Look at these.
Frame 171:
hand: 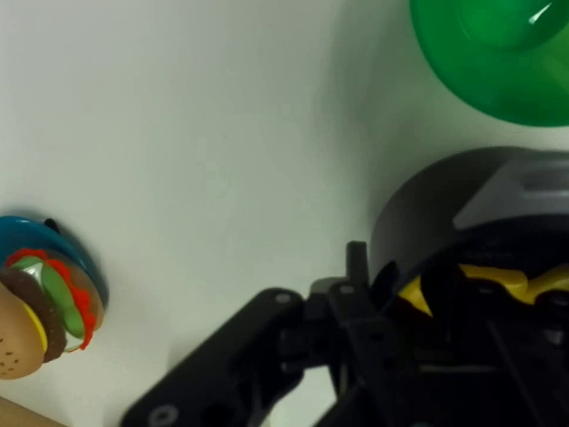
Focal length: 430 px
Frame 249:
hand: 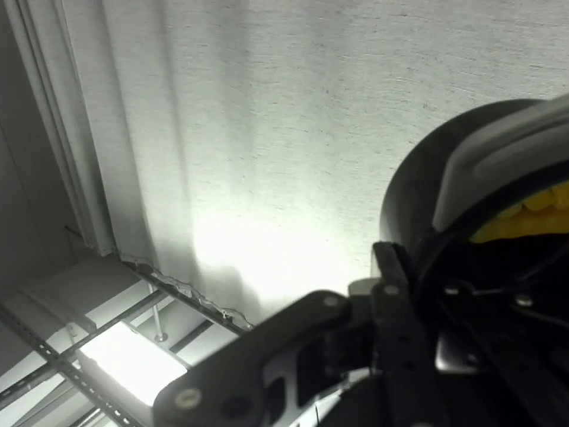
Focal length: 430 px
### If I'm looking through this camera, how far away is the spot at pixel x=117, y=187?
214.3cm

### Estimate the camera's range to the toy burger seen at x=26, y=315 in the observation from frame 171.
25.9cm

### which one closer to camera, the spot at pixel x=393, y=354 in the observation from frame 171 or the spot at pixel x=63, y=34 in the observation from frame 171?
the spot at pixel x=393, y=354 in the observation from frame 171

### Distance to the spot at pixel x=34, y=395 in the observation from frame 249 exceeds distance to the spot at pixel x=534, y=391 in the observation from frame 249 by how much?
190.6cm

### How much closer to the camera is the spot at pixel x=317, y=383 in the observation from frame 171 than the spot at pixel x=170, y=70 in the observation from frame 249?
116.8cm

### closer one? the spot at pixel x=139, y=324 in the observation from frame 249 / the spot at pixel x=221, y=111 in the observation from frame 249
the spot at pixel x=221, y=111 in the observation from frame 249

